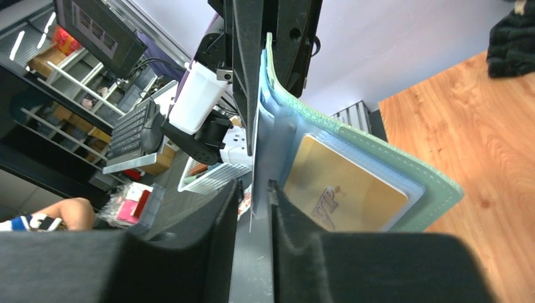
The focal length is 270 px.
Imagine wiping the image blank with a sideways stroke beginning at the left border. Does the green cover seen at (445, 192) vanish ahead of the centre point? Return JSON. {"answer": "no"}
Would a sideways shift to the camera's right take the gripper toward or away from the gold credit card seen at (344, 198)? Return JSON. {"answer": "toward"}
